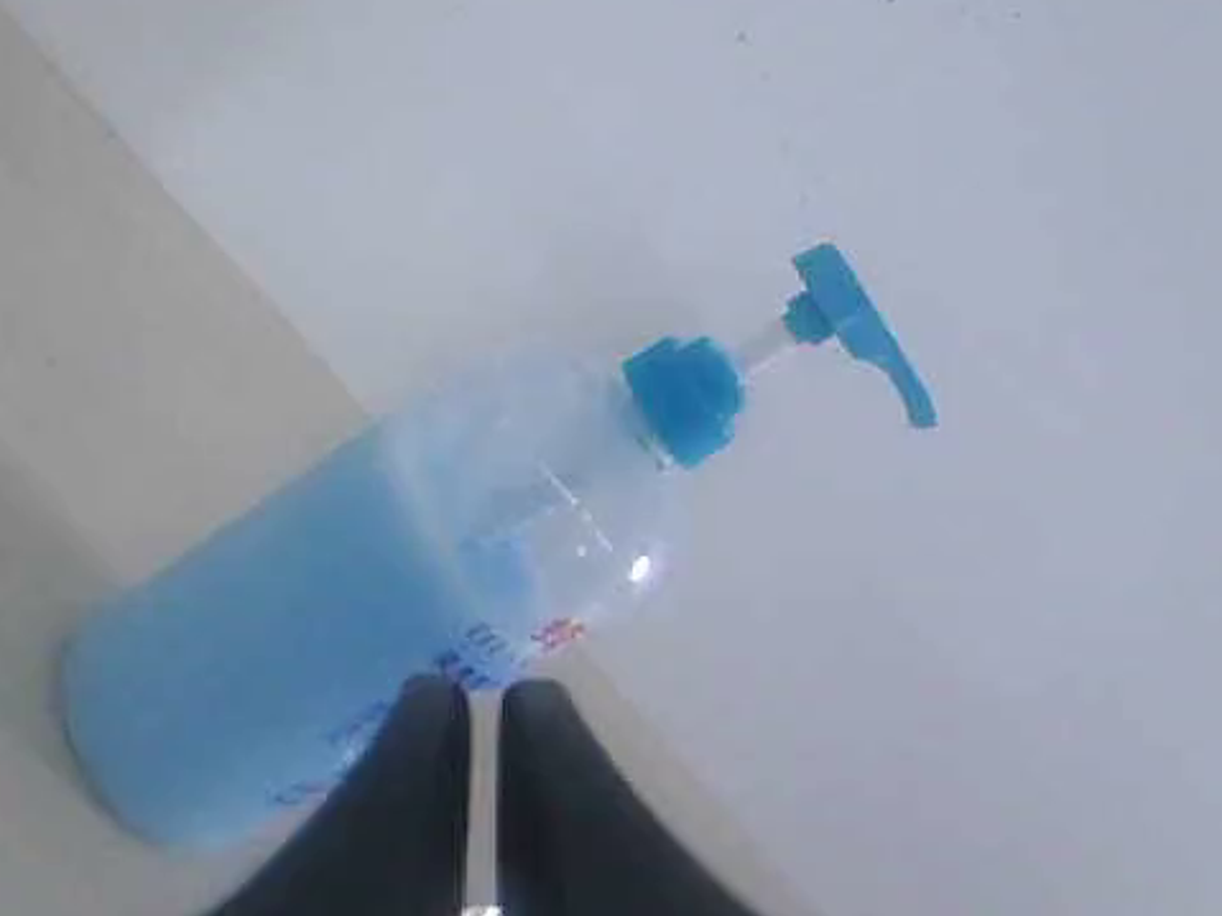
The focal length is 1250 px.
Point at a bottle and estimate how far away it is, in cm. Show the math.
Location: (363, 613)
Edges: (79, 770), (865, 295)
Size in pixels = √((865 − 79)² + (770 − 295)²) = 918 px
Physical size ≈ 26.7 cm
Depth = focal length × physical size ÷ size in pixels = 1250 × 26.7 ÷ 918 = 36.4 cm
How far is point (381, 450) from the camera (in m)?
0.342
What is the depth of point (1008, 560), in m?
0.665
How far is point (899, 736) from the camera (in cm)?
73.6
